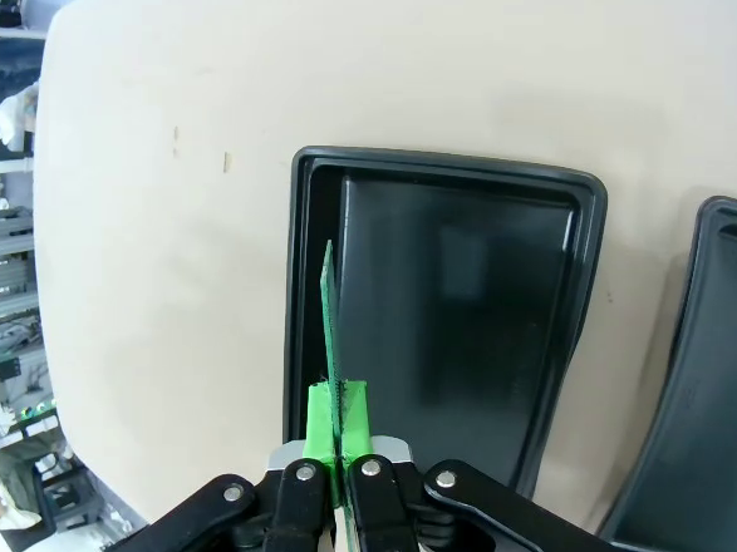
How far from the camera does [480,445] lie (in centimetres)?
21.6

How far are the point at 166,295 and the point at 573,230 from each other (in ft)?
0.931

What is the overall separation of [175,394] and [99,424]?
7.48 inches

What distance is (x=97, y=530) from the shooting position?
2.503 m

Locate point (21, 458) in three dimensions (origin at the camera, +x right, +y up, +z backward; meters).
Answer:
(-1.882, -0.966, -1.808)

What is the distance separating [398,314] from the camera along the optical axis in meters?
0.228

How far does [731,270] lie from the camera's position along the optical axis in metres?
0.146

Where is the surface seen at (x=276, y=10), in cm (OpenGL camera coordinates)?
(-5.4, 15.9, -23.7)

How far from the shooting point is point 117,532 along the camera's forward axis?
97.95 inches

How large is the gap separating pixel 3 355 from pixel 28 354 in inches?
5.23

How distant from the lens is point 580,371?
0.188m

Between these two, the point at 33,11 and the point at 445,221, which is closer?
the point at 445,221

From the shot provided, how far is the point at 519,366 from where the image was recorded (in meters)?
0.200

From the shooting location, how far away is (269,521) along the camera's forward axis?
0.293 ft

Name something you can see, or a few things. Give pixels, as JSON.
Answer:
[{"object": "BCB", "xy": [330, 318]}]

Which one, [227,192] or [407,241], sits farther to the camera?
[227,192]

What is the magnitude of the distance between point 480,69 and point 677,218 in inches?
4.27

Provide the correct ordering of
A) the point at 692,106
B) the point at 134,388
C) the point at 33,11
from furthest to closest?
the point at 33,11, the point at 134,388, the point at 692,106
